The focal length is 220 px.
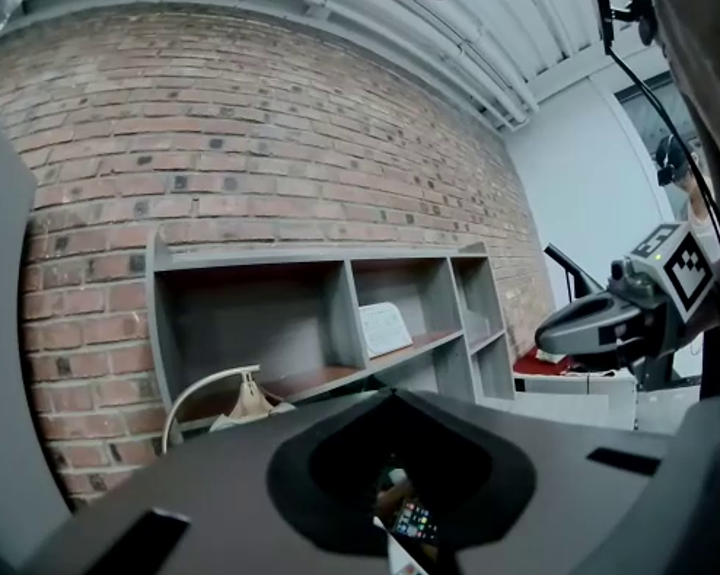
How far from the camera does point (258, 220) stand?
478mm

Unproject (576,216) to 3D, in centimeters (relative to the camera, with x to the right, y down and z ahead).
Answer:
(184.7, -61.7, 131.0)

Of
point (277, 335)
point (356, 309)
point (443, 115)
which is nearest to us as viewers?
point (356, 309)

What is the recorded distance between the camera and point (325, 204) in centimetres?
57.1

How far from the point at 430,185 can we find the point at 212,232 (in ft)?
2.60

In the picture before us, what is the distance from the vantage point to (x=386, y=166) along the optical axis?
28.21 inches

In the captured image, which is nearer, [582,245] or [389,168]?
[389,168]

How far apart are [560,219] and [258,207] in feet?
7.39

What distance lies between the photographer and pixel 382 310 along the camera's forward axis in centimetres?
52.2

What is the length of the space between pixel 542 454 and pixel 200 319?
19.23 inches

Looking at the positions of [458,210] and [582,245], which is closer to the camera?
[458,210]

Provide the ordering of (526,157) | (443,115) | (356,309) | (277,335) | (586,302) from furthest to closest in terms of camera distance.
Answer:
1. (526,157)
2. (443,115)
3. (277,335)
4. (356,309)
5. (586,302)

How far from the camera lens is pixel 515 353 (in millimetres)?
962

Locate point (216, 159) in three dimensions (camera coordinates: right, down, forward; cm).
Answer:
(-35.2, -30.0, 44.2)

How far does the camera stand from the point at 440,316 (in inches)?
23.78

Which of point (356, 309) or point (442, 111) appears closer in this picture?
point (356, 309)

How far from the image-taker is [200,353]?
367 millimetres

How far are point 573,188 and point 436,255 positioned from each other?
196.7cm

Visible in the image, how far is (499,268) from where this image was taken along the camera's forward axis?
1009mm

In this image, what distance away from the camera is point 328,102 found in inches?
25.17

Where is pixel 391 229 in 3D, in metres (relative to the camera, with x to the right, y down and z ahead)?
(0.097, -0.184, 0.671)

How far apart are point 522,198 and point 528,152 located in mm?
560

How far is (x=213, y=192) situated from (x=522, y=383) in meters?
1.27
